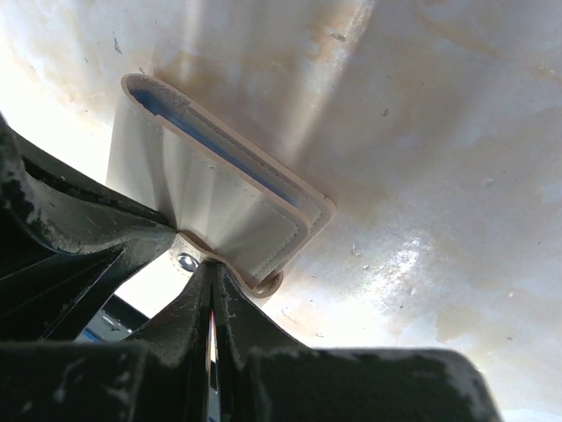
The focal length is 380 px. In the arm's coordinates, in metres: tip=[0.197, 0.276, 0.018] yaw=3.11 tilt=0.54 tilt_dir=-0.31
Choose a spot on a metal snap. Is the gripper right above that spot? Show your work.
Metal snap: at (187, 261)
Where the gripper would land: (232, 242)
Gap right in the image ≈ -0.010 m
Gap up in the image ≈ 0.000 m
Image right, in the arm's axes = (cos(yaw), sin(yaw)) = (cos(3.11), sin(3.11)) = (-1.000, 0.032)
Image up, in the arm's axes = (-sin(yaw), cos(yaw)) = (-0.032, -1.000)
Move = gap right × image right + gap up × image up = -0.010 × (-1.000, 0.032) + 0.000 × (-0.032, -1.000) = (0.010, 0.000) m
New position = tip + move = (0.197, 0.276) + (0.010, 0.000) = (0.207, 0.276) m
Length of the move = √(0.010² + 0.000²) = 0.010 m
Lined up (within 0.02 m)? 0.010 < 0.02, so yes
